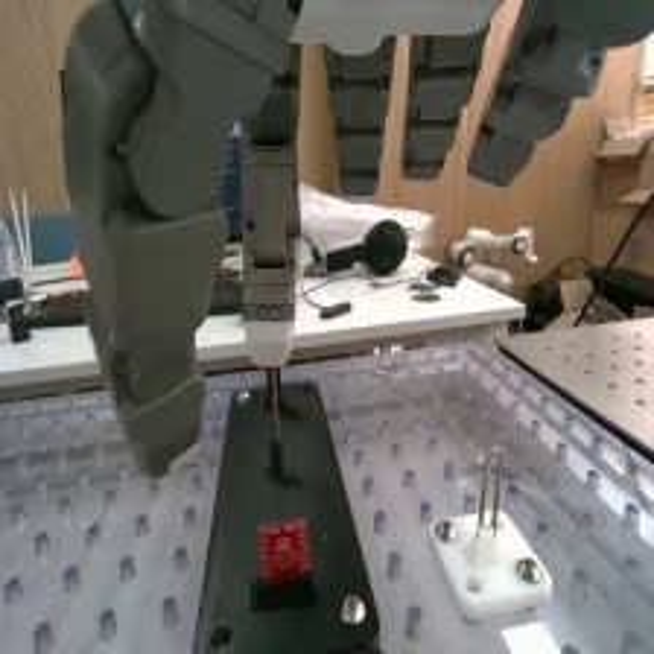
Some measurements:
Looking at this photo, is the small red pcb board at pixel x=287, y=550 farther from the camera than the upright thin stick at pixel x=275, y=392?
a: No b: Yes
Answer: a: No
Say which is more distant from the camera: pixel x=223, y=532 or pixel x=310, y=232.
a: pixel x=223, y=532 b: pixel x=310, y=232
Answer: b: pixel x=310, y=232
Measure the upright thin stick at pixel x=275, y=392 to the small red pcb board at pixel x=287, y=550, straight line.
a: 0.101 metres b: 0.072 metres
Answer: b: 0.072 metres
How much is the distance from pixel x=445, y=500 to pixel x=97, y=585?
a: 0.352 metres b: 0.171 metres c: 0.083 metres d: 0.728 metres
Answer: b: 0.171 metres
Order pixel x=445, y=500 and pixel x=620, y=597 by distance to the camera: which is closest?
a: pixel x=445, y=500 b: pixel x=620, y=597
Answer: b: pixel x=620, y=597
